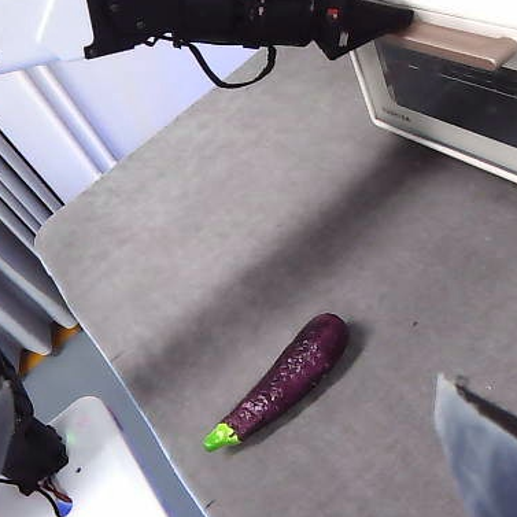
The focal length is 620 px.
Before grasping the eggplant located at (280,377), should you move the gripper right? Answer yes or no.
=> yes
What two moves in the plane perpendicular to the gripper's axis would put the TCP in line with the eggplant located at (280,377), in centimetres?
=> right by 4.4 centimetres / down by 21.3 centimetres
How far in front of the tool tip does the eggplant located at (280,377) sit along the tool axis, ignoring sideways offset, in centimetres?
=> 37.0 centimetres
